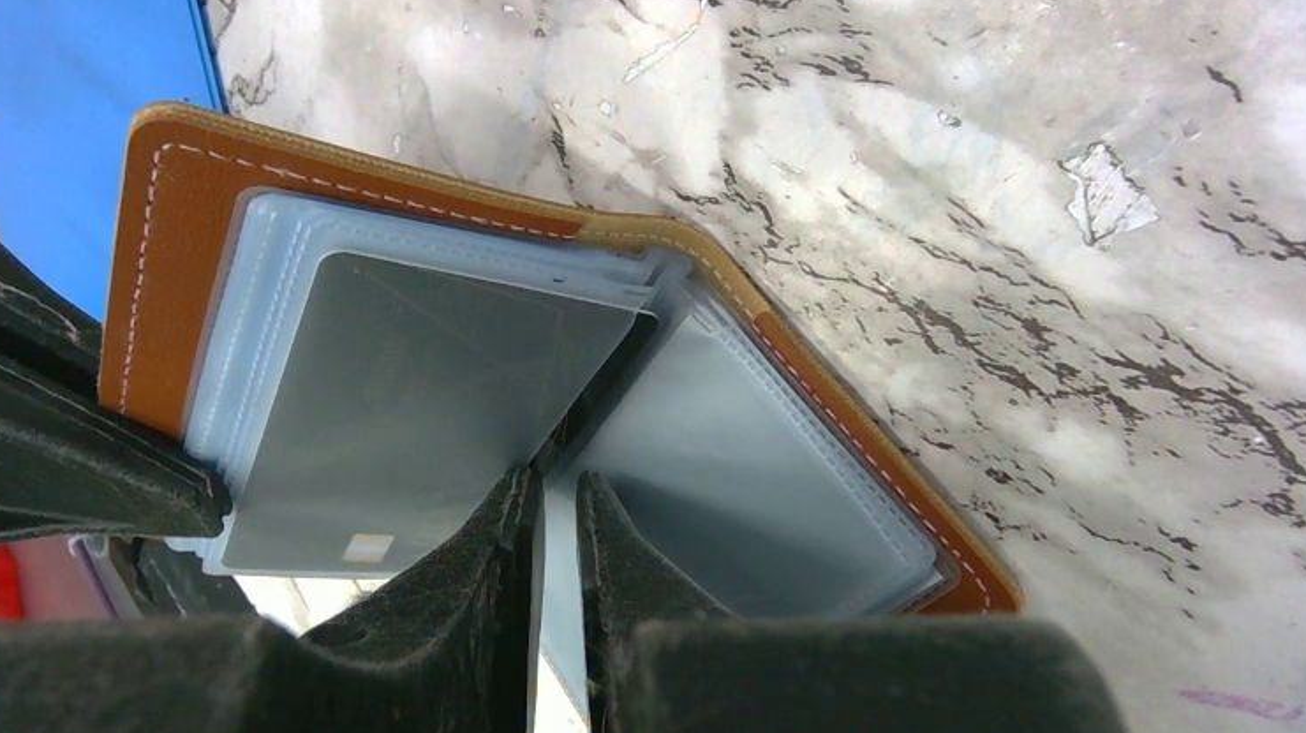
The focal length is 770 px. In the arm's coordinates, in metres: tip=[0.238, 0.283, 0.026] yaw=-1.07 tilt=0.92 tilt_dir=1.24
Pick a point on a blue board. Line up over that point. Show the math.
Blue board: at (80, 37)
Spot straight below the gripper: (605, 468)
Gap right in the image ≈ -0.234 m
Gap up in the image ≈ 0.114 m
Image right, in the arm's axes = (cos(yaw), sin(yaw)) = (cos(-1.07), sin(-1.07)) = (0.480, -0.877)
Image up, in the arm's axes = (-sin(yaw), cos(yaw)) = (0.877, 0.480)
Move = gap right * image right + gap up * image up = -0.234 * (0.480, -0.877) + 0.114 * (0.877, 0.480) = (-0.012, 0.260) m
Goal = tip + move = (0.238, 0.283) + (-0.012, 0.260) = (0.226, 0.543) m
Distance to move = sqrt((-0.012)^2 + 0.260^2) = 0.260 m
Lined up before moving (within 0.02 m)? 0.260 >= 0.02, so no
